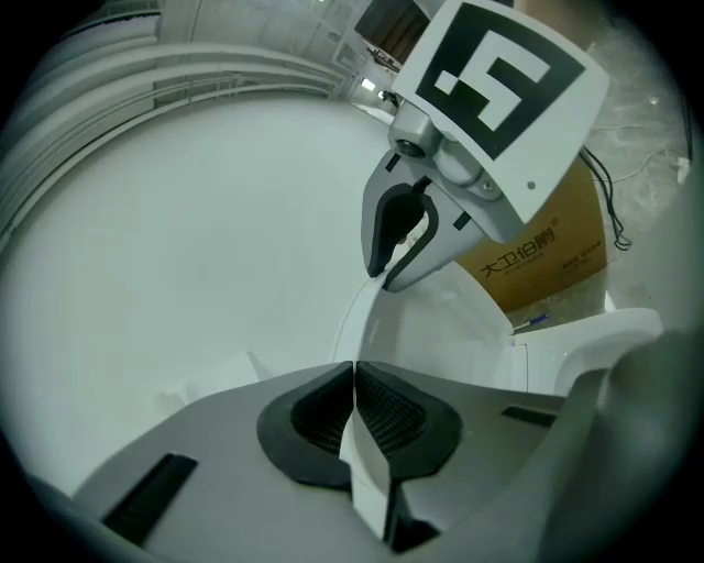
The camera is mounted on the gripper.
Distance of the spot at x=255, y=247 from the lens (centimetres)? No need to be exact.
45 cm
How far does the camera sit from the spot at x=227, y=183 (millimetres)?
495 mm
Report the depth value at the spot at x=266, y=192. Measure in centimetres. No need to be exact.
56 cm
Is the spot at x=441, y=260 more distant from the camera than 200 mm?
no
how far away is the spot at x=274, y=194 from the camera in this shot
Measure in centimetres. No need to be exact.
57 cm
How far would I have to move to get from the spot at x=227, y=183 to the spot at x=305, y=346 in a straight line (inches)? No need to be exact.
26 in
